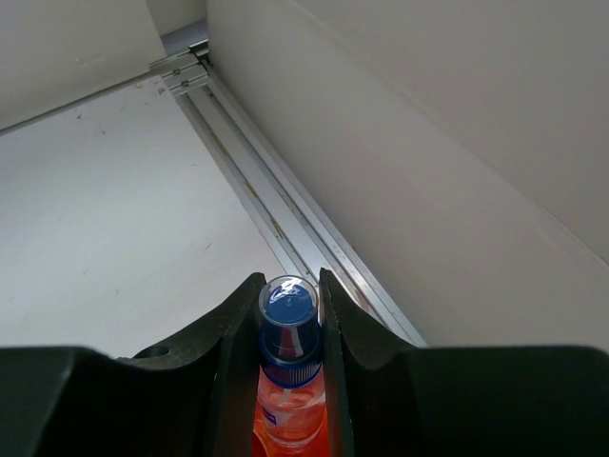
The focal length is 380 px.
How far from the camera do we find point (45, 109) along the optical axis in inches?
18.53

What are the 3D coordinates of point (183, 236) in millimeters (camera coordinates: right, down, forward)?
(-121, 5, 370)

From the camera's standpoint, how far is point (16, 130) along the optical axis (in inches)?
17.43

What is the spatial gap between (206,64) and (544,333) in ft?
1.689

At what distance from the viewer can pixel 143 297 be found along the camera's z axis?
33.9 cm

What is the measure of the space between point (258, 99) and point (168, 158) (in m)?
0.131

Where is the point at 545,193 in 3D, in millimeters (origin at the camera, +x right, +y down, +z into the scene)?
(133, -21, 206)

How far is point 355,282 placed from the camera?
14.42 inches

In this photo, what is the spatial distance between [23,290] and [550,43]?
17.16 inches

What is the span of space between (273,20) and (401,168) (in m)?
0.204

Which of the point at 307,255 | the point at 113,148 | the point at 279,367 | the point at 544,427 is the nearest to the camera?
the point at 544,427

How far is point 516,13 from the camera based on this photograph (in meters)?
0.177

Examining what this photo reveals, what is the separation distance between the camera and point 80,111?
45.7 cm

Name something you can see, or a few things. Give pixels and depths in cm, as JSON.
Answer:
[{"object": "blue cap", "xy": [287, 313], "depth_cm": 10.9}]

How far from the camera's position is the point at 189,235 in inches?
14.58

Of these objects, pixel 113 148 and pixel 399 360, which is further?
pixel 113 148

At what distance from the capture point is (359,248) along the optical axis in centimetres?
39.1

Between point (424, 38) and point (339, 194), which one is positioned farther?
point (339, 194)
